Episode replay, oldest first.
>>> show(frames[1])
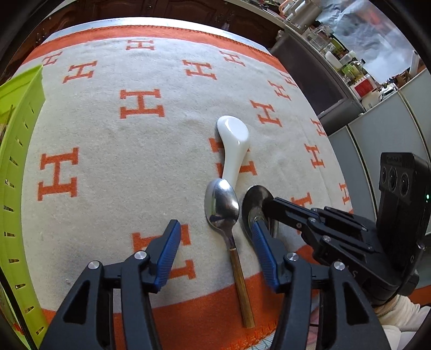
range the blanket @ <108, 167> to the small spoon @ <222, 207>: 10.1 cm
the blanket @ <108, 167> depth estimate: 11.6 cm
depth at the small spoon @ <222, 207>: 13.3 cm
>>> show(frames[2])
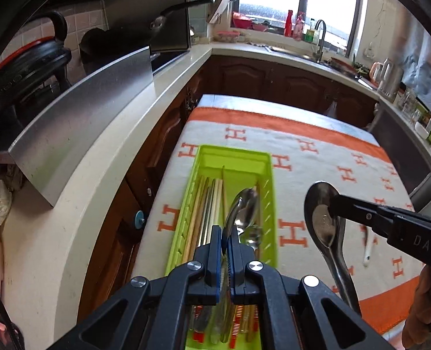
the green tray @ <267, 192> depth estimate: 24.9 cm
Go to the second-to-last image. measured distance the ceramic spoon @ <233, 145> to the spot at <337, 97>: 71.5 cm
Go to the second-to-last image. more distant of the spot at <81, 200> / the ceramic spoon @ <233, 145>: the ceramic spoon @ <233, 145>
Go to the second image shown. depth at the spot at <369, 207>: 9.5 cm
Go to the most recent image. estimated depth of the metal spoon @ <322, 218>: 13.3 cm
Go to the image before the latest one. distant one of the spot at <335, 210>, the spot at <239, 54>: the spot at <239, 54>
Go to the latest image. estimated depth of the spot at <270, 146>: 36.4 cm
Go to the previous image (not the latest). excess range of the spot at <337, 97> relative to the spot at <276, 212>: 35.9 cm
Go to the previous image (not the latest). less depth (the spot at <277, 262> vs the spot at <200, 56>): the spot at <277, 262>
